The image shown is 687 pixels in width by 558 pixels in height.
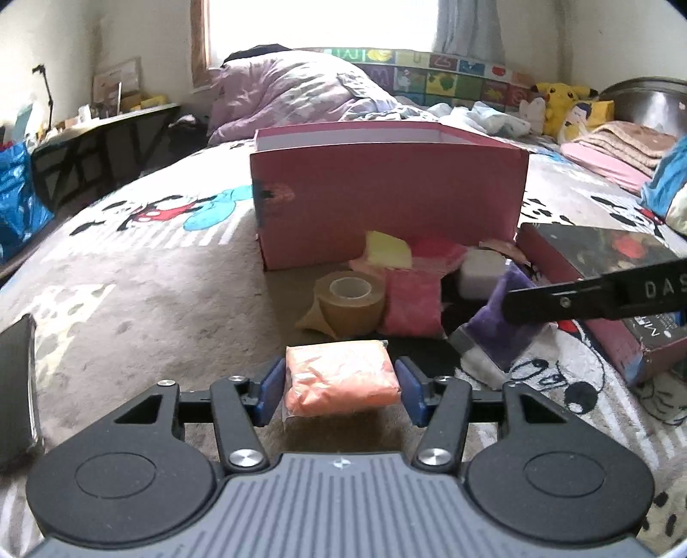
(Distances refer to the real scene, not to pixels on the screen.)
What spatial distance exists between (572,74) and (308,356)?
2271 mm

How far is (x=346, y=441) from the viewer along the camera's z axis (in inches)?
5.73

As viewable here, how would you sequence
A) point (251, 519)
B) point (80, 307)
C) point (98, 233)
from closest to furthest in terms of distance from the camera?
point (251, 519)
point (80, 307)
point (98, 233)

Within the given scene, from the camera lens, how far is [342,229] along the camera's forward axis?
271 mm

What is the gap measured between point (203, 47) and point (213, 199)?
1539 millimetres

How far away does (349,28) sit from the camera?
130.8 cm

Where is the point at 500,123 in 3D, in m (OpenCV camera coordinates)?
(0.726, -0.738, 1.191)

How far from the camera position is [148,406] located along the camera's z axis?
7.7 cm

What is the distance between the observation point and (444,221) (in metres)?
0.29

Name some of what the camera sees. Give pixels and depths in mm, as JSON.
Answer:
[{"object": "orange packet", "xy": [339, 378], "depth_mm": 132}, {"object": "white block", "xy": [481, 273], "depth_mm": 233}, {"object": "bedspread", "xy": [150, 301], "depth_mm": 238}]

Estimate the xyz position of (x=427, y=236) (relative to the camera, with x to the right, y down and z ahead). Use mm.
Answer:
(81, -46, 290)

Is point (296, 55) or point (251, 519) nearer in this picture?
point (251, 519)

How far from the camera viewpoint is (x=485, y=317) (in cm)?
16.8

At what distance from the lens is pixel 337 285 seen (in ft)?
0.72

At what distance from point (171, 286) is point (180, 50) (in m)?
1.84

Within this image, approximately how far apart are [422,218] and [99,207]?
0.65m

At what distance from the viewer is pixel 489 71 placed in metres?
1.35

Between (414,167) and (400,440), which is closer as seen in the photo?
(400,440)
